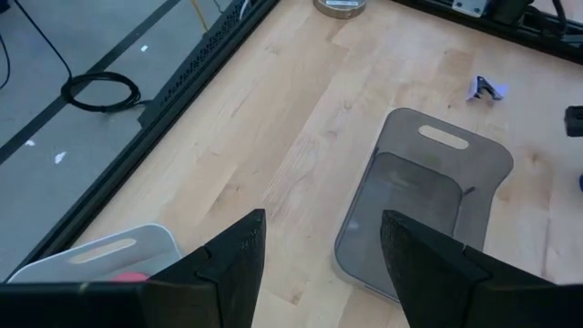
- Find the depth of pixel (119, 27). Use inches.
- The depth is 66.5 inches.
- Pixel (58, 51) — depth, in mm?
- It's about 1596 millimeters away.
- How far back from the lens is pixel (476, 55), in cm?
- 48.2 centimeters from the camera.
